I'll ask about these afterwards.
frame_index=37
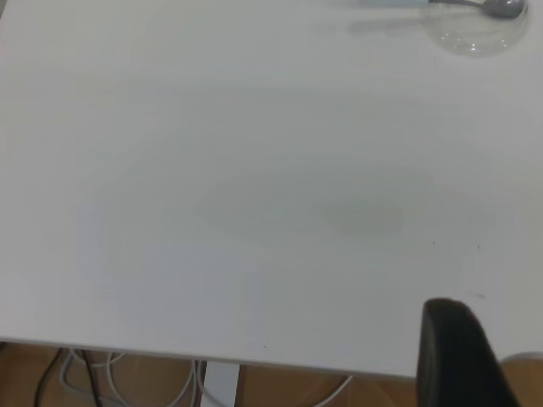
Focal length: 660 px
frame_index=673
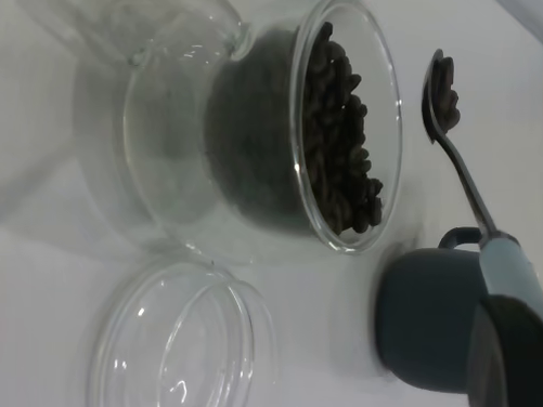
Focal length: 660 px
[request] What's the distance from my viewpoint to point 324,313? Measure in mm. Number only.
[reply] 376
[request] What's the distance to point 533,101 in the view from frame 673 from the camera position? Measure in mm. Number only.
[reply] 858
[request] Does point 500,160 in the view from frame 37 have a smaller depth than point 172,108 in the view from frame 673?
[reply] no
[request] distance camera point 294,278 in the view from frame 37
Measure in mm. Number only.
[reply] 476
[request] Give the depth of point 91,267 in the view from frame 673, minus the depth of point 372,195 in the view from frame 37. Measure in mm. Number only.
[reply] -261
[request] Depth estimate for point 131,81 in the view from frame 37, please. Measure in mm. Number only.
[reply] 555
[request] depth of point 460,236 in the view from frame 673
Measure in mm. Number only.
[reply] 484
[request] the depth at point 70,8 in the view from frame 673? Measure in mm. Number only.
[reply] 229
